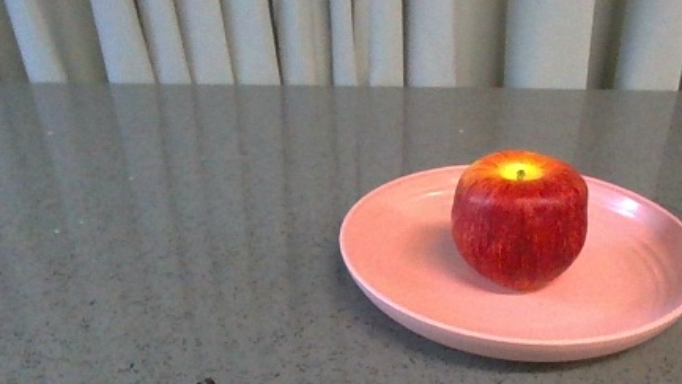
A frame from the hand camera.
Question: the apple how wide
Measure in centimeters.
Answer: 7.0 cm

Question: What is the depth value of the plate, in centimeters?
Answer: 34.3 cm

